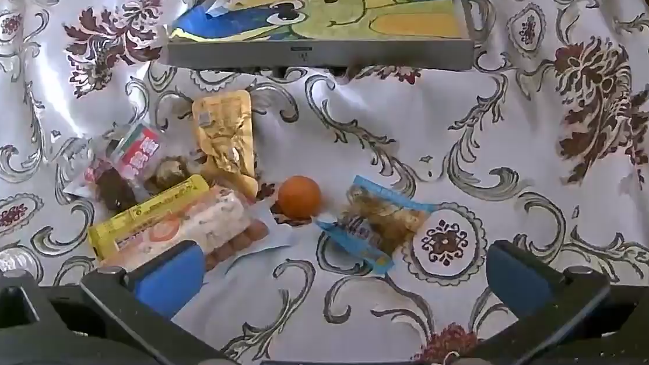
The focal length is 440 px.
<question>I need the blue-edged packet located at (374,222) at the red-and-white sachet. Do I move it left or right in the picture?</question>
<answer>left</answer>
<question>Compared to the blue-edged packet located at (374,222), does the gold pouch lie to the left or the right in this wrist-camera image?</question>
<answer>left</answer>
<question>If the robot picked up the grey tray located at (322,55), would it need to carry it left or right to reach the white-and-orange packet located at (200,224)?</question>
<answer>left</answer>
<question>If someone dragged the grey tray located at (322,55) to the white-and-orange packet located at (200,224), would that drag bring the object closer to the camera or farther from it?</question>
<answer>closer</answer>
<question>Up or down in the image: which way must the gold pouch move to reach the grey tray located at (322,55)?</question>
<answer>up</answer>
